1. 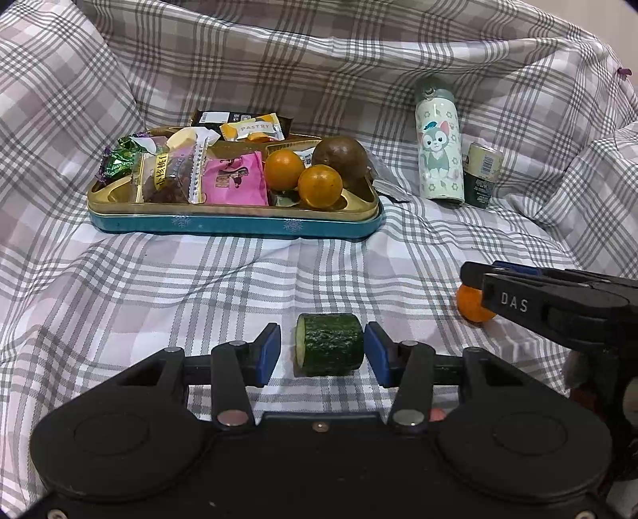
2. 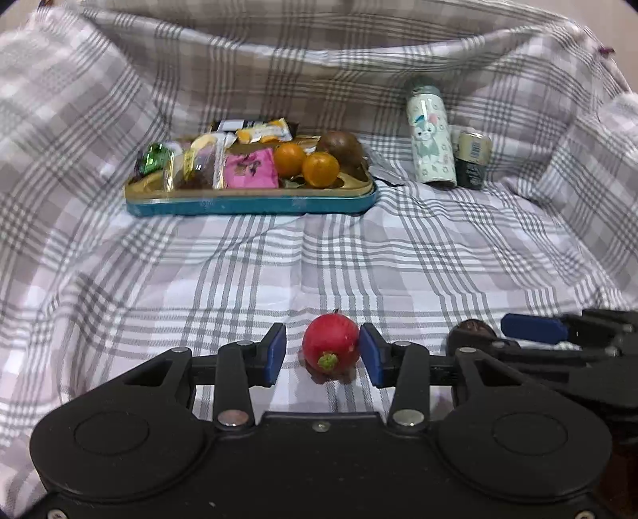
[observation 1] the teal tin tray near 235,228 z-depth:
25.2 centimeters
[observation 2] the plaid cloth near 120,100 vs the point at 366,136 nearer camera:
the plaid cloth near 120,100
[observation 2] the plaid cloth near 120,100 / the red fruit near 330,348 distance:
45.3 centimeters
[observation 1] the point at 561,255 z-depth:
33.6 centimeters
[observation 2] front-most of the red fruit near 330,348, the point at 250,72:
the red fruit near 330,348
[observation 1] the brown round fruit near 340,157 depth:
28.8 centimeters
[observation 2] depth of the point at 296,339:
19.7 centimeters
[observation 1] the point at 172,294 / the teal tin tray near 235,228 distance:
8.2 centimeters
